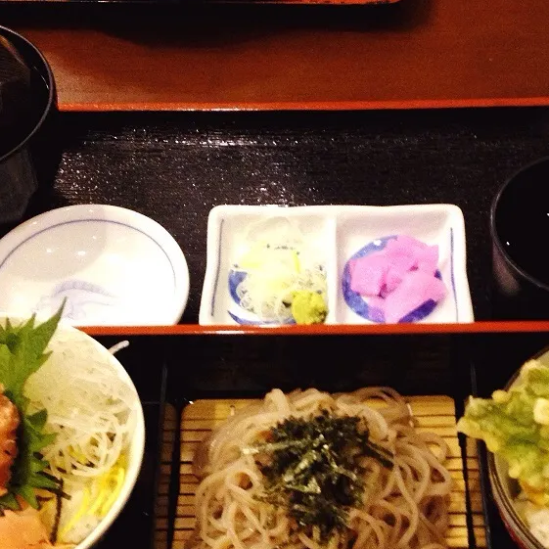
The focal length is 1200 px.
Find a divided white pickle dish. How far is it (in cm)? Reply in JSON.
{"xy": [336, 256], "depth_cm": 53.4}
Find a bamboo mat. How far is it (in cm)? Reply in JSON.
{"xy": [458, 528], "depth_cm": 46.6}
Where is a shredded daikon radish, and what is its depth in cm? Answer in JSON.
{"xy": [83, 430], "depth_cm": 45.1}
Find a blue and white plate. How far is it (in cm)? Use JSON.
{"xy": [86, 269], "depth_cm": 53.8}
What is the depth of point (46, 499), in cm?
44.8
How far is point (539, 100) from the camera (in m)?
0.571
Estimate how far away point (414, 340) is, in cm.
46.6
